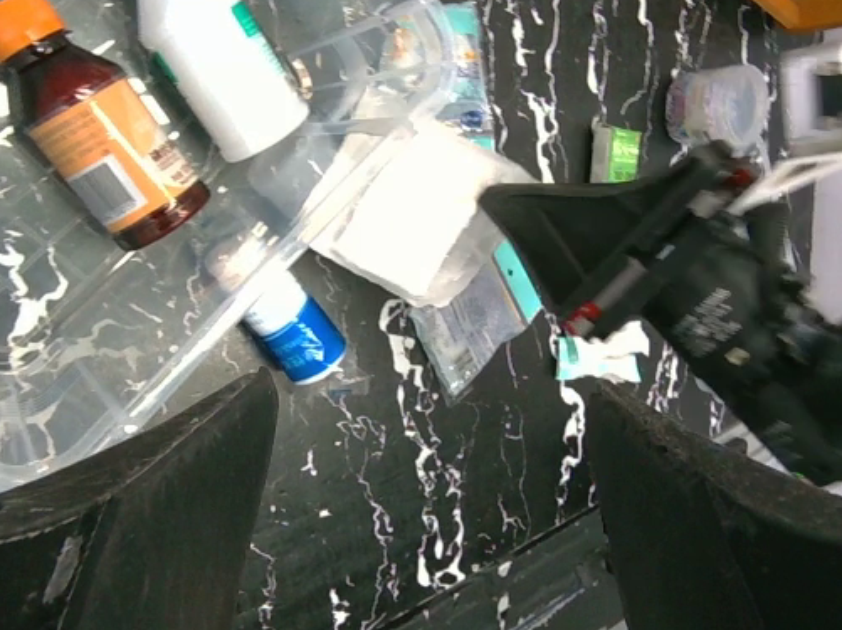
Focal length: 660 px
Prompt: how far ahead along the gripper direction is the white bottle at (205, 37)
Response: Around 17.0 centimeters

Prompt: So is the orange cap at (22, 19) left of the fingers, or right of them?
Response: Left

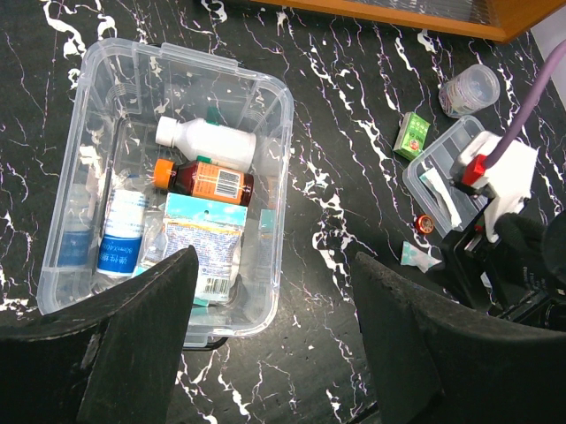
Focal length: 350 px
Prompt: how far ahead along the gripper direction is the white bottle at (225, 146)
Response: Around 20.1 centimeters

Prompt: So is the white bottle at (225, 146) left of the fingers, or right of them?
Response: Left

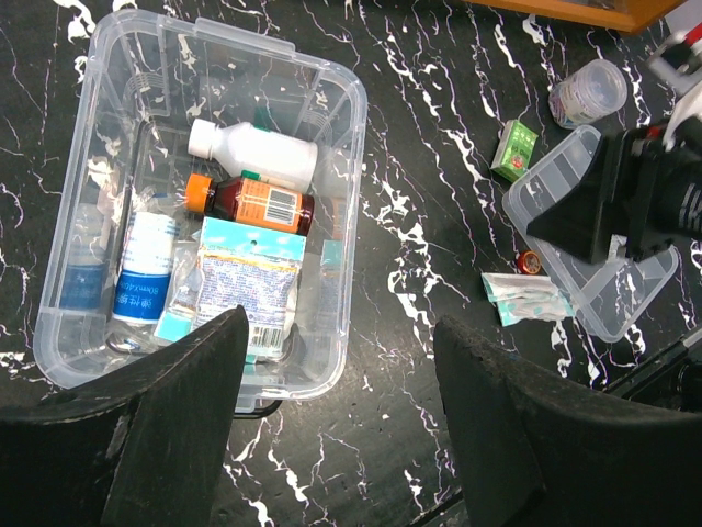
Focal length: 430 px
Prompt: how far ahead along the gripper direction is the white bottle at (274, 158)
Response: Around 20.4 centimeters

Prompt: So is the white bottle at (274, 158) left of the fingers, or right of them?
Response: Left

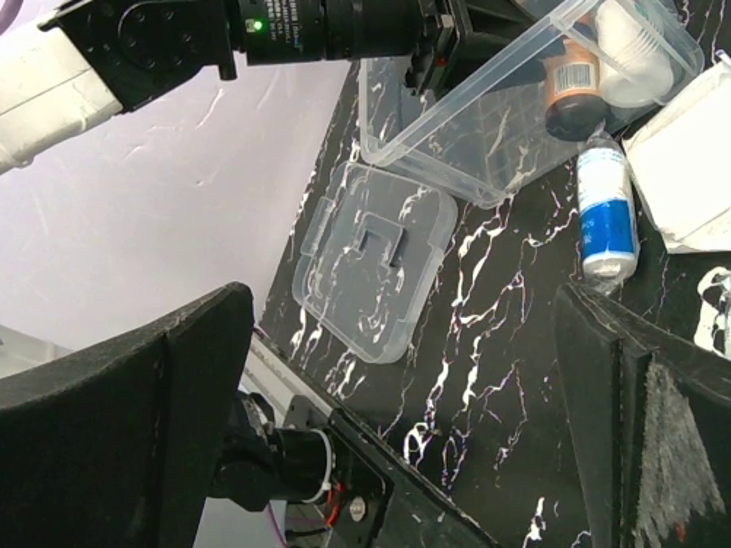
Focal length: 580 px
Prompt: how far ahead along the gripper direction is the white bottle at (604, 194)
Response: Around 16.3 centimeters

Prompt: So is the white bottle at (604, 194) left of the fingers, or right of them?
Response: Right

